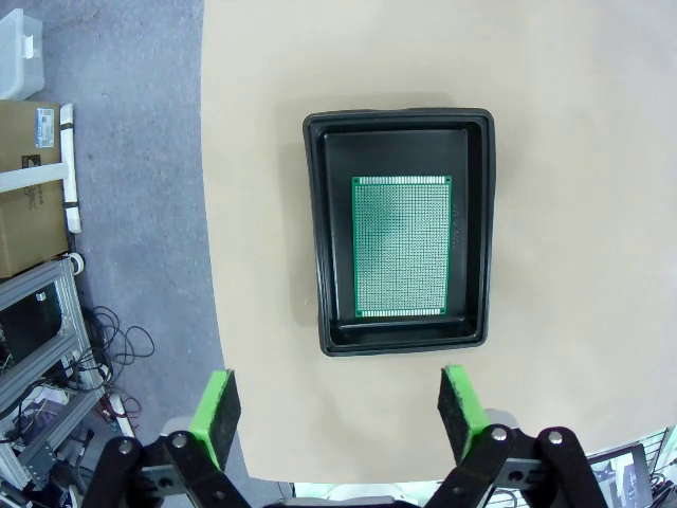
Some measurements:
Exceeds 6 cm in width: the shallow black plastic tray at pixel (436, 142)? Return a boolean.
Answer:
true
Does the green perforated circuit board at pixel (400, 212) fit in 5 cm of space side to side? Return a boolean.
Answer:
false
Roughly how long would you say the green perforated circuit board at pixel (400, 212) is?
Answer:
11.8 cm
